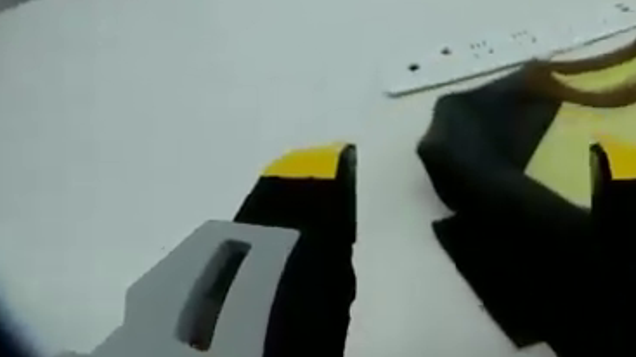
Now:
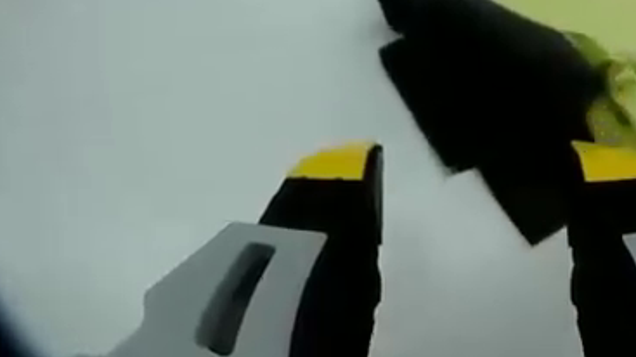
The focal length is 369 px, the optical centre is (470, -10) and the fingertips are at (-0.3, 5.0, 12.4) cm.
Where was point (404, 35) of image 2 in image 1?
[458, 213]
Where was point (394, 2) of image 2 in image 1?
[447, 179]
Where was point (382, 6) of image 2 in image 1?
[429, 175]
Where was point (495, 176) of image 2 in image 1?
[563, 350]
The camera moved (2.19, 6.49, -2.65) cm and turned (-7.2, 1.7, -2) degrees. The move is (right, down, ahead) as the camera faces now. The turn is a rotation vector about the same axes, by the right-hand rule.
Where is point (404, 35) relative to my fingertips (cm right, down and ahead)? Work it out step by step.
Same point in image 1: (458, 213)
Lens distortion: too large to triangulate
Depth ≈ 20.1 cm
Right of the camera = (x − centre x) × depth ÷ focal length = (404 − 470) × 20.1 ÷ 369 = -3.6 cm
Down from the camera = (y − centre y) × depth ÷ focal length = (35 − (-10)) × 20.1 ÷ 369 = 2.5 cm
From the fingertips = (right, down, depth) − fingertips = (-3.6, 2.5, 20.1) − (-0.3, 5.0, 12.4) = (-3.3, -2.5, 7.7) cm
Between the fingers? no
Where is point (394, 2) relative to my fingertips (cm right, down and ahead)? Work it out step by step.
Same point in image 1: (447, 179)
Lens distortion: too large to triangulate
Depth ≈ 19.7 cm
Right of the camera = (x − centre x) × depth ÷ focal length = (394 − 470) × 19.7 ÷ 369 = -4.1 cm
Down from the camera = (y − centre y) × depth ÷ focal length = (2 − (-10)) × 19.7 ÷ 369 = 0.6 cm
From the fingertips = (right, down, depth) − fingertips = (-4.1, 0.6, 19.7) − (-0.3, 5.0, 12.4) = (-3.8, -4.4, 7.3) cm
Between the fingers? no
